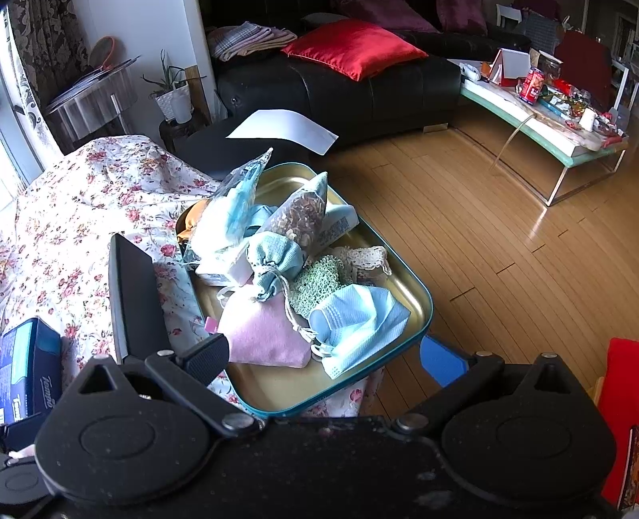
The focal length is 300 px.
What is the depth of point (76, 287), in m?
0.30
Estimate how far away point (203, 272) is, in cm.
28.7
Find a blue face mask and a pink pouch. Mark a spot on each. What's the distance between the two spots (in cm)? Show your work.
Blue face mask: pixel (358, 319), depth ~ 21.2 cm
Pink pouch: pixel (258, 330), depth ~ 22.6 cm
Offset in the image plane ~ 7.7 cm
Depth offset = 22.6 - 21.2 = 1.4 cm
Total distance = sqrt(offset in the image plane**2 + depth offset**2) = sqrt(7.7**2 + 1.4**2) = 7.8 cm
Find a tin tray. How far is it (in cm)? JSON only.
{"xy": [269, 391], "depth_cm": 23.9}
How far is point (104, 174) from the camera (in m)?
0.44
